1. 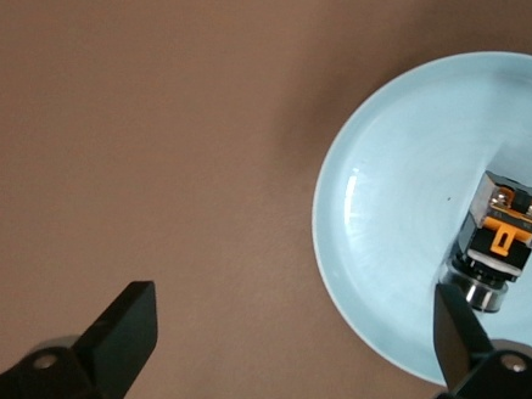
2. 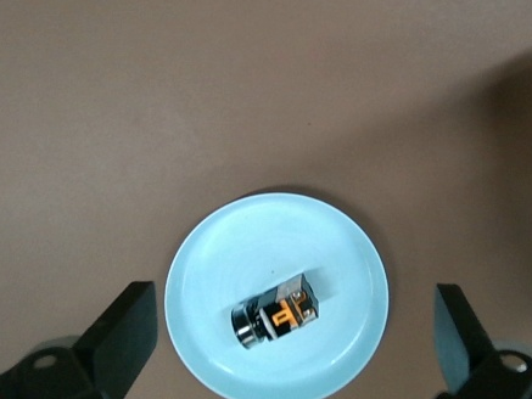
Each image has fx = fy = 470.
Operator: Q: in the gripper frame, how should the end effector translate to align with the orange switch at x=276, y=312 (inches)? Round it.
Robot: 1 left, 4 down
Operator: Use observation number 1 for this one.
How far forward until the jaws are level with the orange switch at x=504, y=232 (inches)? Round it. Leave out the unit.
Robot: 3
